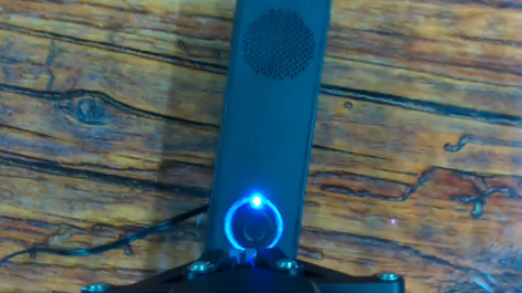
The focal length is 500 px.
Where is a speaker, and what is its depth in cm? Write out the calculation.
Pixel: (282, 12)
Edges: (223, 109), (314, 121)
Apparent size = √((314 - 223)² + (121 - 109)²) = 92 px
Physical size ≈ 5.8 cm
Depth = focal length · physical size / apparent size = 500 · 5.8 / 92 = 31.5 cm
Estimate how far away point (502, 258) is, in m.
0.365
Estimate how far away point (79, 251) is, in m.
0.373
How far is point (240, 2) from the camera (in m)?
0.310
